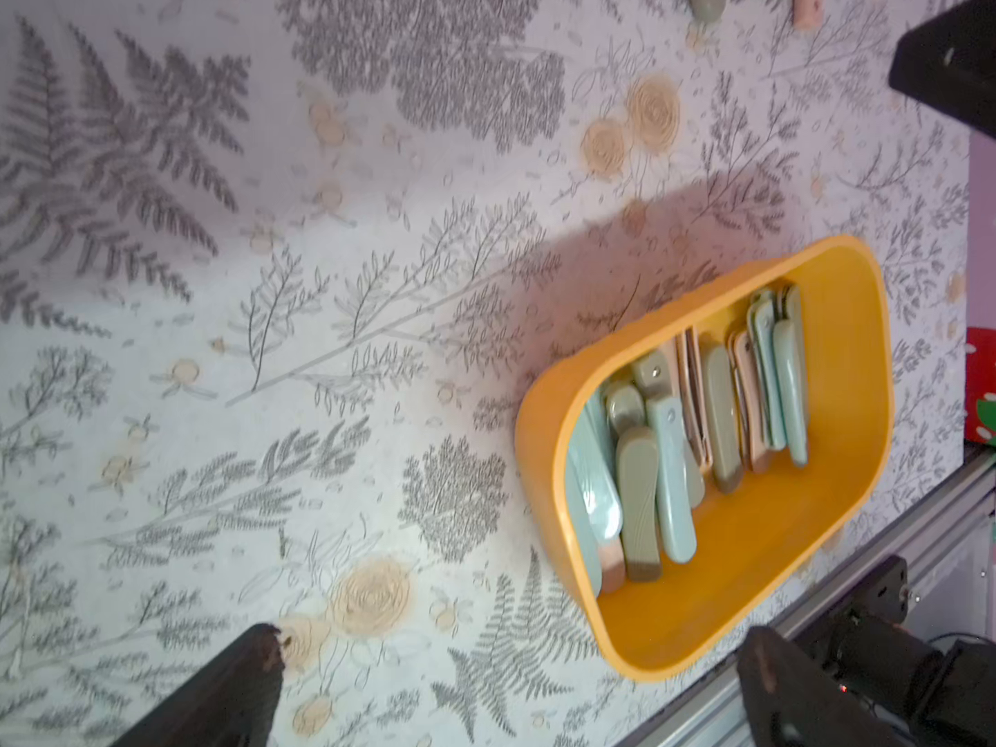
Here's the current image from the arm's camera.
Question: How deep is the box located at <809, 523> relative to the fingertips, in the gripper's pointing direction? Reply in plain English.
Answer: About 15.9 cm, forward only.

